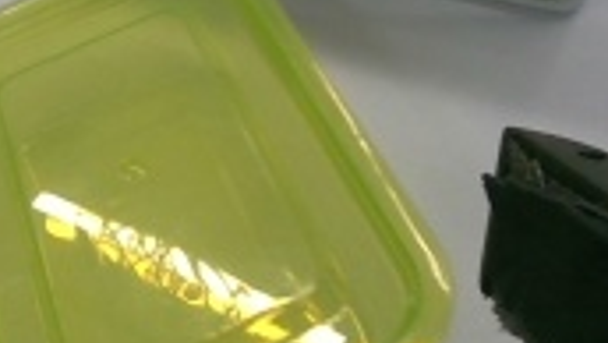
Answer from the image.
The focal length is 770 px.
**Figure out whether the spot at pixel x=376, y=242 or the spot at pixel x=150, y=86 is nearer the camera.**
the spot at pixel x=376, y=242

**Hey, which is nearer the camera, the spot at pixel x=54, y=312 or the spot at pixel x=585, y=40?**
the spot at pixel x=54, y=312

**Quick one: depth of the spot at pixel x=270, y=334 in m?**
about 0.175 m

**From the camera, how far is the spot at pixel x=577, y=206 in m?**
about 0.089 m

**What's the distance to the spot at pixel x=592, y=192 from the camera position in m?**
about 0.090 m

